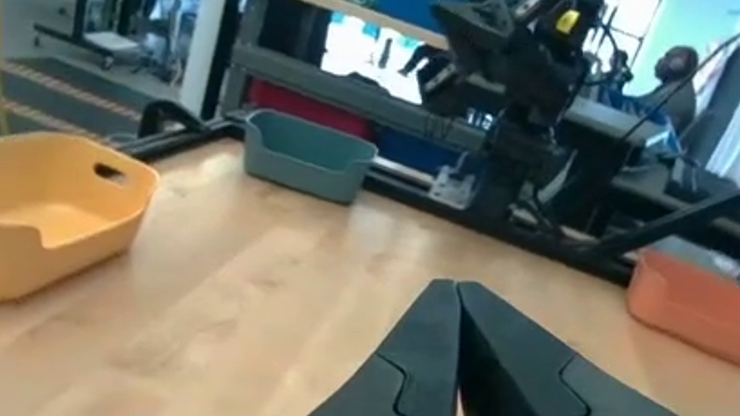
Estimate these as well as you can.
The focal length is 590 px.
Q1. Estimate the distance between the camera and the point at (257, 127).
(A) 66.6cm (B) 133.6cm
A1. (A) 66.6cm

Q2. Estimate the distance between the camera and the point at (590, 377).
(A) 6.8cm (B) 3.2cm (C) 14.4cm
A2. (A) 6.8cm

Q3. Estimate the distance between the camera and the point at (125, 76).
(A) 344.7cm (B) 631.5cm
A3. (A) 344.7cm

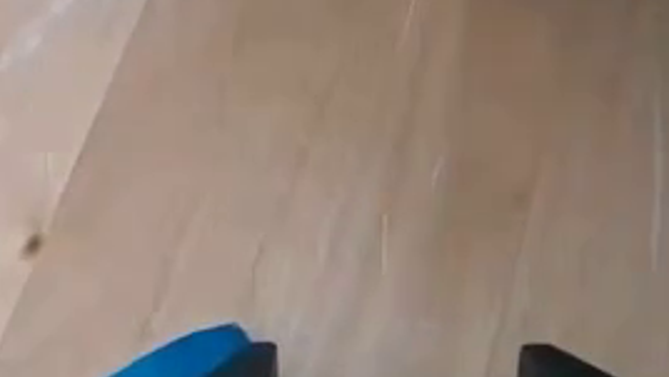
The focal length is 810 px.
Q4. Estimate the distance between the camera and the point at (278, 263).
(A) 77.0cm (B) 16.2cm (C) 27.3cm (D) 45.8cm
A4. (B) 16.2cm

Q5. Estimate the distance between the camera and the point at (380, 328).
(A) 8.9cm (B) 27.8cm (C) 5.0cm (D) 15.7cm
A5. (D) 15.7cm

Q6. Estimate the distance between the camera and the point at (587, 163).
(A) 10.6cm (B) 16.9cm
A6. (B) 16.9cm

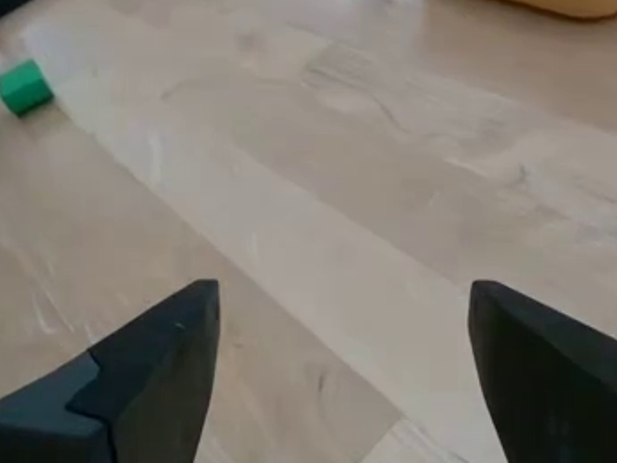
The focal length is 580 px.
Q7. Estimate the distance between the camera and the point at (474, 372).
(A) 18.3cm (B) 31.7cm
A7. (A) 18.3cm

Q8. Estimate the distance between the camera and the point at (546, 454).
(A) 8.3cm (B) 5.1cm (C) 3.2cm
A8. (A) 8.3cm

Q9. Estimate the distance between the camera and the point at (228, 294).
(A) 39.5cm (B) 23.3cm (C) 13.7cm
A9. (B) 23.3cm

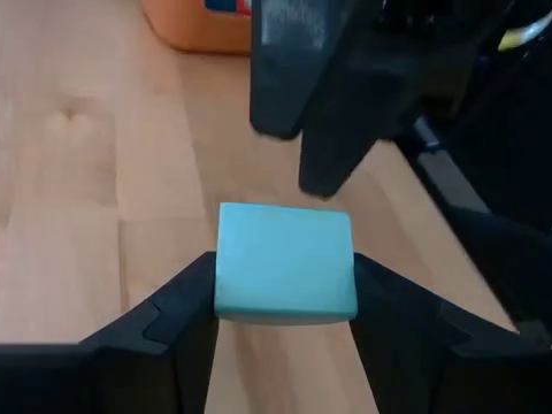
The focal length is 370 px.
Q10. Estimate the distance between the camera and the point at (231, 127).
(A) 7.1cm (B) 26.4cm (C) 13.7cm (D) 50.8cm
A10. (B) 26.4cm

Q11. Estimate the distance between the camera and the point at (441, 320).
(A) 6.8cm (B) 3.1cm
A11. (A) 6.8cm

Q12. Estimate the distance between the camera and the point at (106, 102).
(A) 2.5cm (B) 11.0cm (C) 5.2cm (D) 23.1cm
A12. (D) 23.1cm

